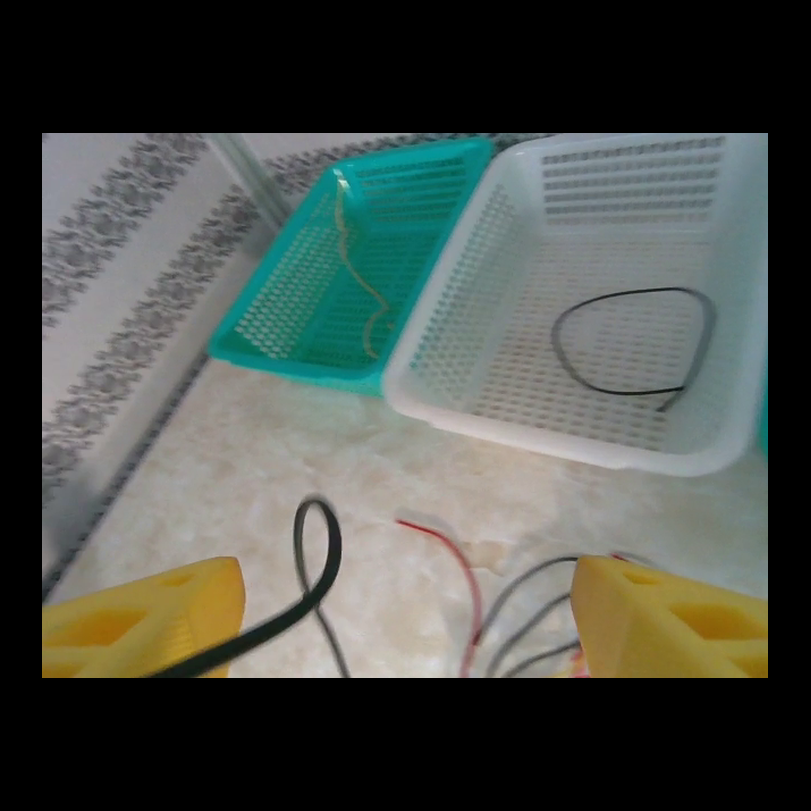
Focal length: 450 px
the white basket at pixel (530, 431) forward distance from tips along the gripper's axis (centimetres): 21
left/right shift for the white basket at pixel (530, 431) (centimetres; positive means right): 9
